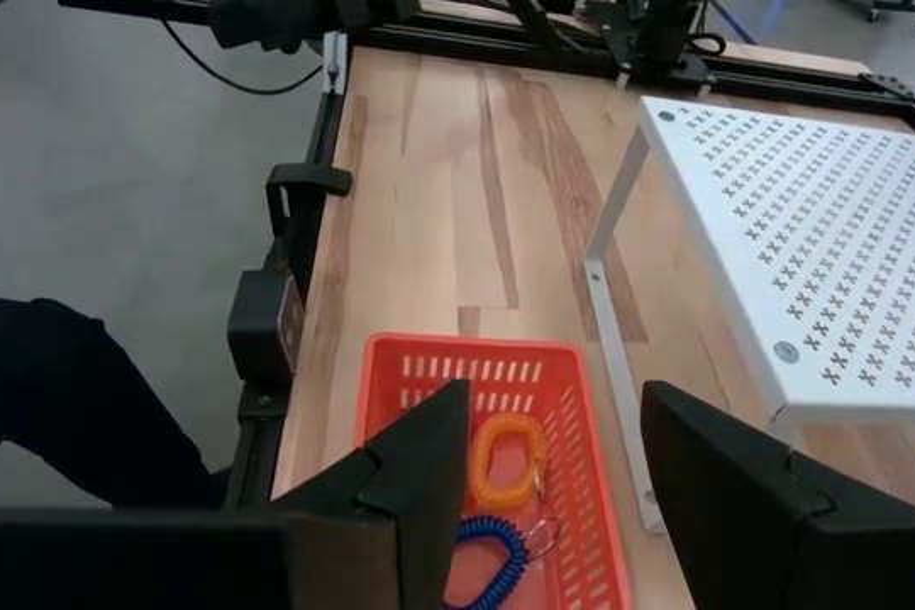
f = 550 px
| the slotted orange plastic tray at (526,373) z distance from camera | 0.299 meters. |
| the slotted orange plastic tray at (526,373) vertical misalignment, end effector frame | Down: 0.083 meters. |
